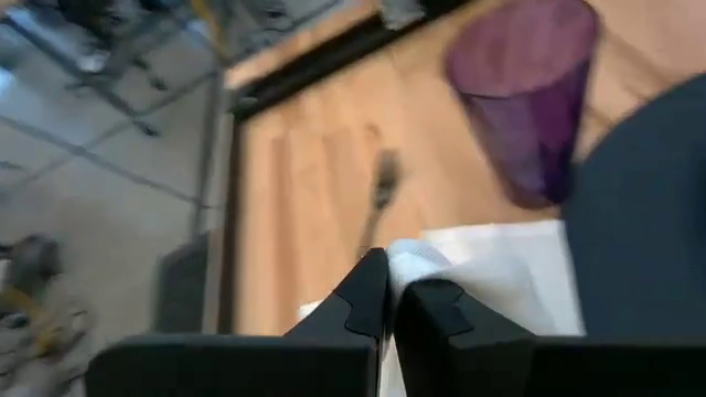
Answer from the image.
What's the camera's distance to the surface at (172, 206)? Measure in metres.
1.996 metres

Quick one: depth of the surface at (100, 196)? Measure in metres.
2.407 metres

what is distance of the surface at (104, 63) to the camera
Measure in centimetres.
264.9 centimetres

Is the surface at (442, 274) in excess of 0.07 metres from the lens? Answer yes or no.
yes

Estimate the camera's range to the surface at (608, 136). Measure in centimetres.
31.9 centimetres

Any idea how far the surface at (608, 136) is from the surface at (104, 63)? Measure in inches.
129.8 inches

